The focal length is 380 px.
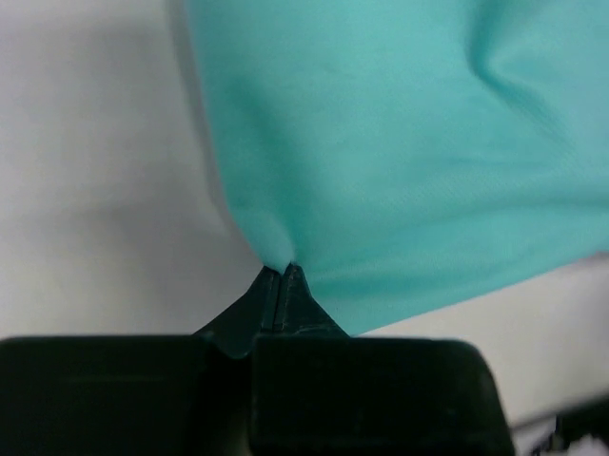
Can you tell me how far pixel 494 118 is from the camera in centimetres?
16.2

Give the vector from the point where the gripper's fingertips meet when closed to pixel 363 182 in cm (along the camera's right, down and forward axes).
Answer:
(3.2, -3.7, 0.3)

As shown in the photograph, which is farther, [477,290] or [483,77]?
[477,290]

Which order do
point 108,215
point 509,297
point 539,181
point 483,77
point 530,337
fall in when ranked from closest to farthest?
point 108,215 → point 483,77 → point 539,181 → point 509,297 → point 530,337

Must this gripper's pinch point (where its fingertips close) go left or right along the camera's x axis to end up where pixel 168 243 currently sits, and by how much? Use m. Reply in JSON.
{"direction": "left", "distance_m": 0.044}

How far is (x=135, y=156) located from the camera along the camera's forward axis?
12.3cm

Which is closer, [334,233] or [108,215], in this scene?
[108,215]

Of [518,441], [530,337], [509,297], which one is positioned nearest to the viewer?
[509,297]

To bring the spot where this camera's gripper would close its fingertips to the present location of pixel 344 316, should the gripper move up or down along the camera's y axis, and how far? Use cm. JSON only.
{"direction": "down", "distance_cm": 2.4}

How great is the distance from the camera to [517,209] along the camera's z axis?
193 mm

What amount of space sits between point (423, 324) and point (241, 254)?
0.131 metres

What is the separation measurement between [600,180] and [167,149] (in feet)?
0.698

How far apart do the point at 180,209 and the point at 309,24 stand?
0.078m

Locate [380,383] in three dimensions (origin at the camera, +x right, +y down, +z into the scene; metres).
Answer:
(0.007, 0.013, 0.032)

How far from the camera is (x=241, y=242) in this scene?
0.154 m

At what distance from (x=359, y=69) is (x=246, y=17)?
43 mm

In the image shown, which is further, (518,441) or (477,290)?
(518,441)

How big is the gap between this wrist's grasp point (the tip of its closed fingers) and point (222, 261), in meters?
0.027

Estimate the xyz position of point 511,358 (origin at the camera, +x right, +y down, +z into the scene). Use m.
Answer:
(0.168, 0.100, 0.291)

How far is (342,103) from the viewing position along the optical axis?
0.137 metres

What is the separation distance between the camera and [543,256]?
8.33 inches

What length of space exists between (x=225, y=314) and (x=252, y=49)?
0.272 ft

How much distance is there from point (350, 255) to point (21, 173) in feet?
0.410

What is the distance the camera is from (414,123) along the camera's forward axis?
0.499 ft

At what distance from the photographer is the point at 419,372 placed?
3.2 centimetres

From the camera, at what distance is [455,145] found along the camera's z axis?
0.163 metres

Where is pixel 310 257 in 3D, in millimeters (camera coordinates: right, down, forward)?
(6, 11, 160)
